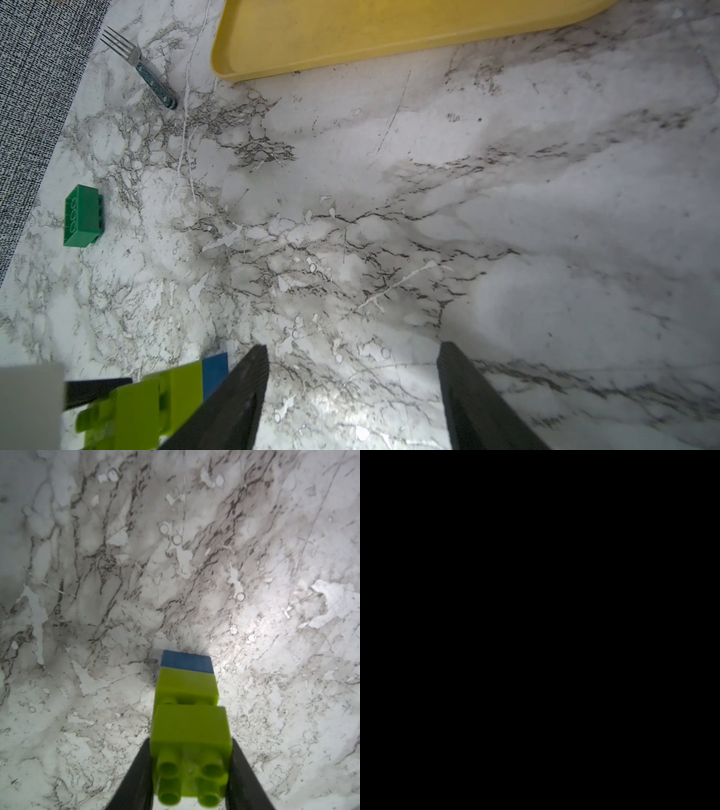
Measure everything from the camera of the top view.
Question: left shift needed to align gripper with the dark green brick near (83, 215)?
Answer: yes

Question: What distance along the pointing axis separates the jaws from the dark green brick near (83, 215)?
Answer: Around 0.200 m forward.

